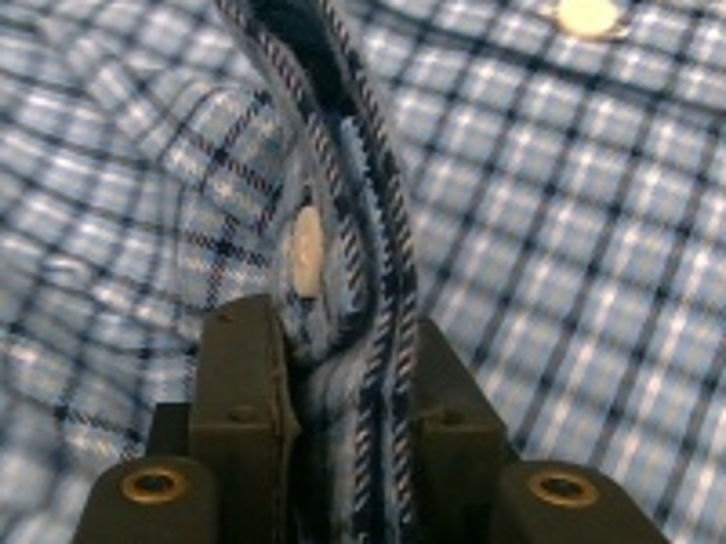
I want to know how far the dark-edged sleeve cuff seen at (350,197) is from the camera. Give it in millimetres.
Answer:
86 mm
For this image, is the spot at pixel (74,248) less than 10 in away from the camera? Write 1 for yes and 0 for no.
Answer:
1
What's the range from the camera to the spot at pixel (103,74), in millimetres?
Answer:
155 mm
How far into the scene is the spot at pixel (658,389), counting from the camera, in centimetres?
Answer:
12.8 cm
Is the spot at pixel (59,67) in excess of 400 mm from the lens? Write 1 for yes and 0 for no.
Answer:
0
